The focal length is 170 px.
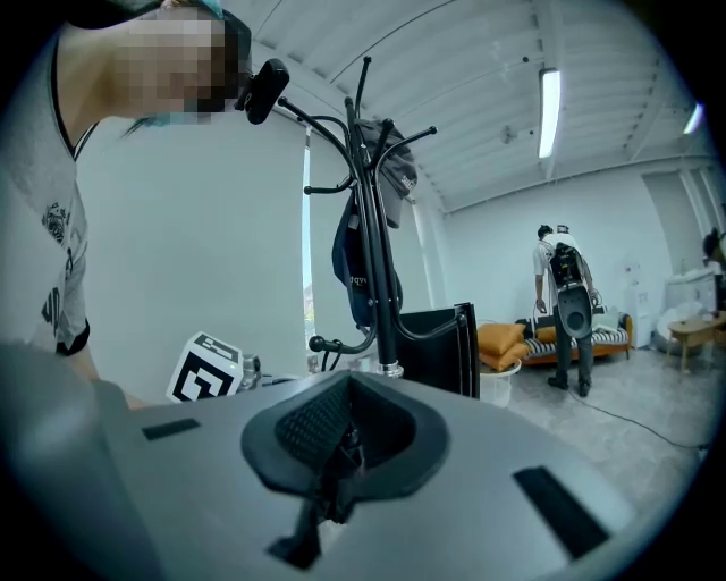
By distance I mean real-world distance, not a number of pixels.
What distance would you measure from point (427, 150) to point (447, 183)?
81.2 cm

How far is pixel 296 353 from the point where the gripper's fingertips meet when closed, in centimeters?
80.6

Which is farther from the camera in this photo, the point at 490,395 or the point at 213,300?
the point at 490,395

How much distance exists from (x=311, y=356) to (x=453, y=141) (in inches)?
101.01

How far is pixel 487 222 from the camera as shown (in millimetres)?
2311

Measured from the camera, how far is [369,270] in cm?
28.7

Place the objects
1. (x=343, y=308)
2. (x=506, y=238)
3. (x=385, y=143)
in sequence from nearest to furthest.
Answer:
(x=385, y=143) < (x=343, y=308) < (x=506, y=238)

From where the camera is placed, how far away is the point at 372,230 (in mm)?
298

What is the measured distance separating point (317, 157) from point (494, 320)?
3.002m

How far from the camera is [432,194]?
235.8 centimetres

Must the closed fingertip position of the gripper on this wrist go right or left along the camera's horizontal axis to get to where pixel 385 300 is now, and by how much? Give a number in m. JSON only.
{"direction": "right", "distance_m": 0.053}

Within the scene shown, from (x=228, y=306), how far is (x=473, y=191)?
352.1 cm

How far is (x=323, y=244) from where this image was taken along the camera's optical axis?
3.325ft

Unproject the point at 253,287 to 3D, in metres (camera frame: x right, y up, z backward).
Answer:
(-0.467, 0.006, -0.701)

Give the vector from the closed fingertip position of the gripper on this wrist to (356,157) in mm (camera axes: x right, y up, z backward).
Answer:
(5, 335, -207)

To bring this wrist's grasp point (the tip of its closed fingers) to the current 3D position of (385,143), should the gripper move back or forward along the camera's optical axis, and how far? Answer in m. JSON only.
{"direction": "forward", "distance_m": 0.128}

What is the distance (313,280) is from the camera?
0.927 meters

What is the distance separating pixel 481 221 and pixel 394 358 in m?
3.134

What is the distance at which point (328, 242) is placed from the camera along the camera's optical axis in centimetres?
103.9

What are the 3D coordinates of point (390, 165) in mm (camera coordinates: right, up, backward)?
(74, 280, -334)

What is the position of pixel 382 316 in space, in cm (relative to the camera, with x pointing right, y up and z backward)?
(4.2, -4.5, -28.2)

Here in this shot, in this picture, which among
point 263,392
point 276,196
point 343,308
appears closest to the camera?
point 263,392

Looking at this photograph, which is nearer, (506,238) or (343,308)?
(343,308)

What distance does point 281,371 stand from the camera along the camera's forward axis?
2.417 ft

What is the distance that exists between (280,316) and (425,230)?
6.891ft

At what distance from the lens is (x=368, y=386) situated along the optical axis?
0.284 feet

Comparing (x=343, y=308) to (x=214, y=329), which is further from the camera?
(x=343, y=308)
